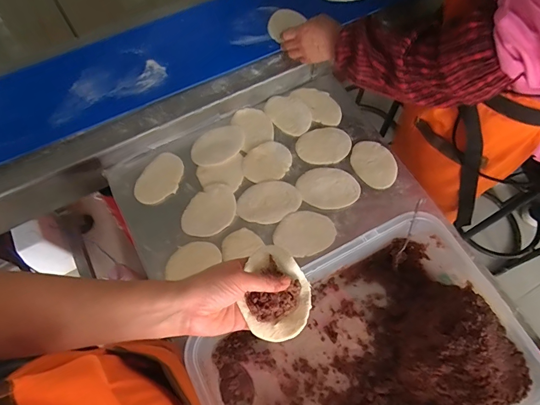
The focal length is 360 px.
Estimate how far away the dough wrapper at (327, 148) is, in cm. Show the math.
Edge pixels: (295, 146), (351, 146)
Physical span ≈ 10.8 cm
Span in pixels = 351 - 295 = 56 px
Depth = focal length * physical span / span in pixels = 360 * 10.8 / 56 = 69.4 cm
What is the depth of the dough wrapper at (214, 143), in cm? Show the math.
Edge pixels: (190, 155), (244, 137)
Physical span ≈ 10.7 cm
Span in pixels = sqrt((244 - 190)^2 + (155 - 137)^2) = 57 px
Depth = focal length * physical span / span in pixels = 360 * 10.7 / 57 = 67.6 cm
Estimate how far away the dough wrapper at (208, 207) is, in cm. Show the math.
Edge pixels: (182, 214), (236, 214)
Physical span ≈ 9.4 cm
Span in pixels = 236 - 182 = 54 px
Depth = focal length * physical span / span in pixels = 360 * 9.4 / 54 = 62.7 cm
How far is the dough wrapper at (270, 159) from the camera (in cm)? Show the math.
Edge pixels: (242, 162), (292, 162)
Physical span ≈ 9.3 cm
Span in pixels = 292 - 242 = 50 px
Depth = focal length * physical span / span in pixels = 360 * 9.3 / 50 = 67.0 cm
